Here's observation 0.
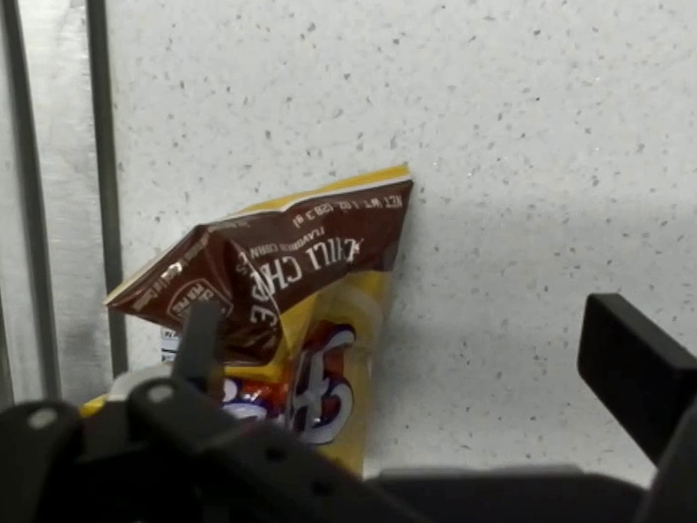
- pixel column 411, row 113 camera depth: 25.3 centimetres
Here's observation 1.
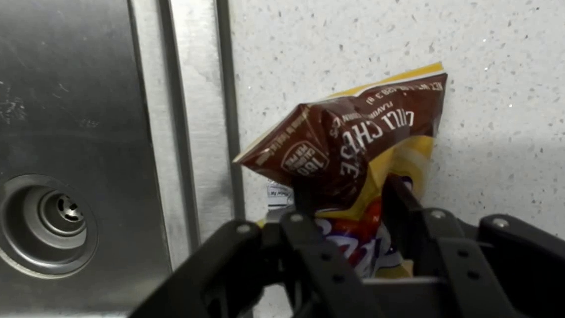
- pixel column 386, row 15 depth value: 18.7 centimetres
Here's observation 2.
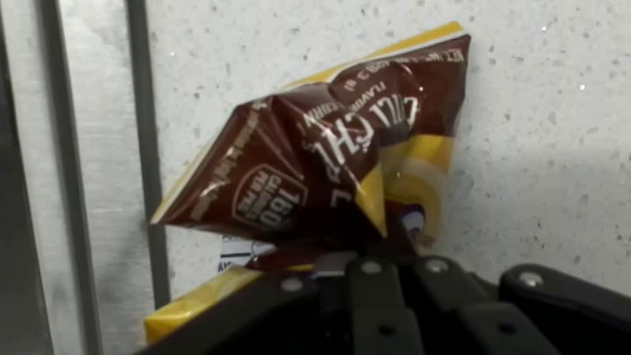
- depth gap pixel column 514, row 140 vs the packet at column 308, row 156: 6.4 centimetres
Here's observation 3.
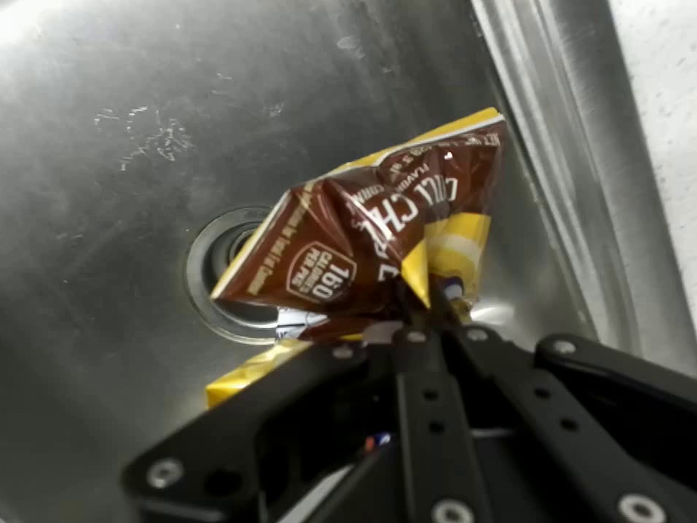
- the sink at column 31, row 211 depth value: 35.9 centimetres
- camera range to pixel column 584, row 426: 8.9 centimetres
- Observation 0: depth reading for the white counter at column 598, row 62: 25.5 centimetres
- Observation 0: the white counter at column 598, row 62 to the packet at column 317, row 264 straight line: 13.1 centimetres
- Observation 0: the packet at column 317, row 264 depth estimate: 22.1 centimetres
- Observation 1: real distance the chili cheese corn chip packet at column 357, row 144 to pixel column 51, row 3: 30.3 centimetres
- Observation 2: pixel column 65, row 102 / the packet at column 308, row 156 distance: 10.0 centimetres
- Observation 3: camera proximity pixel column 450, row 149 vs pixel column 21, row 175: pixel column 450, row 149
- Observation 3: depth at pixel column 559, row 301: 32.1 centimetres
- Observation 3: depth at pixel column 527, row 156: 25.8 centimetres
